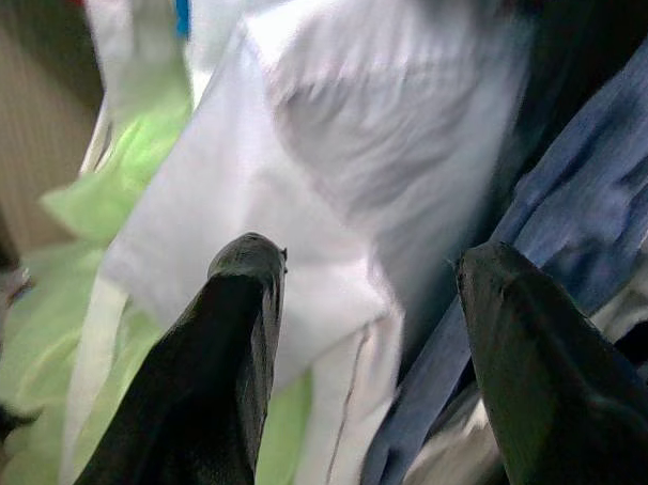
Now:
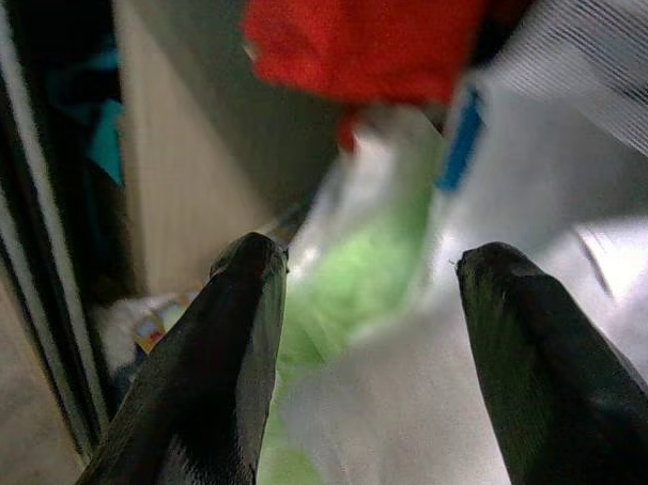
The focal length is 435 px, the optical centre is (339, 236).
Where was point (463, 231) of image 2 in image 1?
[207, 62]
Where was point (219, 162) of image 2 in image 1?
[69, 110]
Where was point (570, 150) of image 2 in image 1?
out of view
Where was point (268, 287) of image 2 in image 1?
on the gripper
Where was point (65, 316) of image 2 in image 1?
out of view
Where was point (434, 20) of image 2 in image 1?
out of view
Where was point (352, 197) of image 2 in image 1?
[112, 51]
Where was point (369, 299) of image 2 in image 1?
[165, 150]
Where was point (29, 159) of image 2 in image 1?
out of view
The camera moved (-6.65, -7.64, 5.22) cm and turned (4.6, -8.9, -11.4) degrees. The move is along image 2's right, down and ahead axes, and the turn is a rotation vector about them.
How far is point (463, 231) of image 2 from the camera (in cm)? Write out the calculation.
Match in image 1: (207, 62)
Lens distortion: small
Without the rotation = (207, 62) rotated by (-4.6, 8.9, 11.4) degrees = (311, 91)
Shift in x = 311 − 463 = -152 px
Pixels from centre = 311 − 339 = -28 px
Depth = (focal length × move right − pixels from centre × move ahead) ÷ shift = (435 × (-6.65) − (-28) × 5.22) ÷ (-152) = (-2892.75 − (-146.16)) ÷ (-152) = -2746.59 ÷ (-152) = 18.1 cm
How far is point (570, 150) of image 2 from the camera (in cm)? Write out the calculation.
Match in image 1: out of view, so can't triangulate
Depth ≈ 14.7 cm
